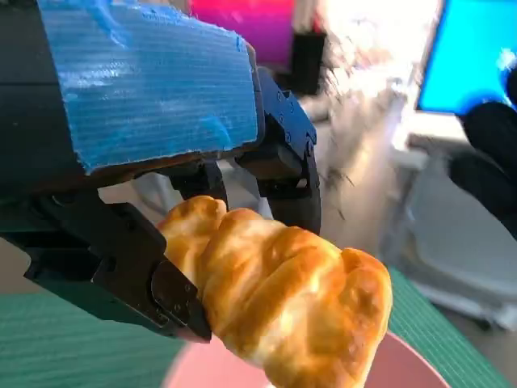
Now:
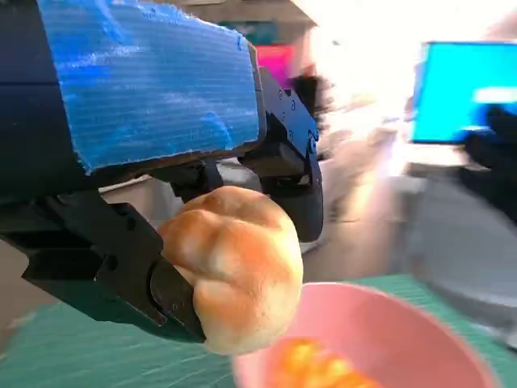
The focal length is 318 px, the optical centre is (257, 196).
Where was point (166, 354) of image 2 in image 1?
[105, 368]
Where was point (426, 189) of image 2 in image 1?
[424, 167]
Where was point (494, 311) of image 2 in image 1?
[486, 295]
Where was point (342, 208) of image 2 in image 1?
[341, 175]
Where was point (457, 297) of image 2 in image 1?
[449, 280]
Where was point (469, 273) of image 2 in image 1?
[464, 256]
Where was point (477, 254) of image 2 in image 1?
[474, 237]
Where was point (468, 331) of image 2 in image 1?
[452, 342]
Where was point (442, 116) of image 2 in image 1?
[451, 84]
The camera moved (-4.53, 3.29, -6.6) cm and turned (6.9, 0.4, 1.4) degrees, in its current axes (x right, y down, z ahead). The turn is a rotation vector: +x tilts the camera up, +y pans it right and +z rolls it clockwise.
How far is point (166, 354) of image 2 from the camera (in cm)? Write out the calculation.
Same point in image 1: (105, 368)
Lens distortion: small
Without the rotation = (105, 368) rotated by (-6.9, -0.4, -1.4) degrees = (95, 426)
Shift in y = 426 - 354 = 72 px
Pixels from centre = 426 - 196 = 230 px
Depth = (focal length * move down - pixels from centre * move ahead) / shift = (318 * 3.29 - 230 * (-6.6)) / 72 = (1046.22 - (-1518)) / 72 = 2564.22 / 72 = 35.6 cm
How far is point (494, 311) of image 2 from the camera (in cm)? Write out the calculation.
Same point in image 1: (486, 295)
Lens distortion: small
Without the rotation = (486, 295) rotated by (-6.9, -0.4, -1.4) degrees = (496, 332)
Shift in y = 332 - 311 = 21 px
Pixels from centre = 332 - 196 = 136 px
Depth = (focal length * move down - pixels from centre * move ahead) / shift = (318 * 3.29 - 136 * (-6.6)) / 21 = (1046.22 - (-897.6)) / 21 = 1943.82 / 21 = 92.6 cm
